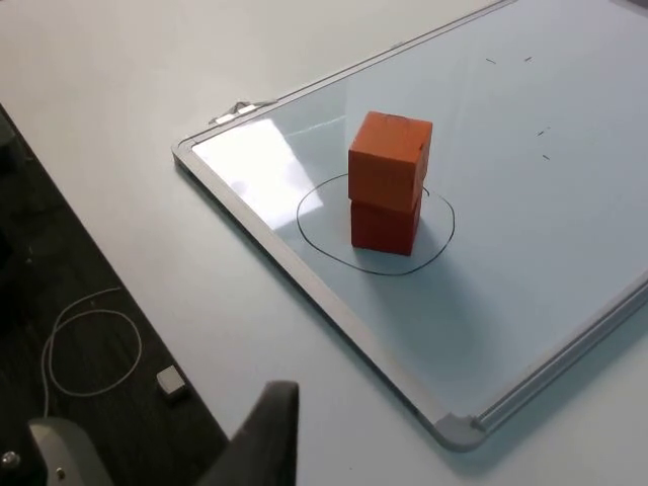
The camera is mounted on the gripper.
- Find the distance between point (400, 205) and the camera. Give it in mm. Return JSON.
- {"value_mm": 450}
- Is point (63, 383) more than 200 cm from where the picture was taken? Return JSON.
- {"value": false}
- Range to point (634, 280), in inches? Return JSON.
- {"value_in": 18.8}
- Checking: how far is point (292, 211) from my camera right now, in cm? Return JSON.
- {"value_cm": 53.6}
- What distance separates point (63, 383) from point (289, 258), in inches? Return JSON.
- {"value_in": 41.5}
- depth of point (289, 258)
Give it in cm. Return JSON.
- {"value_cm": 49.7}
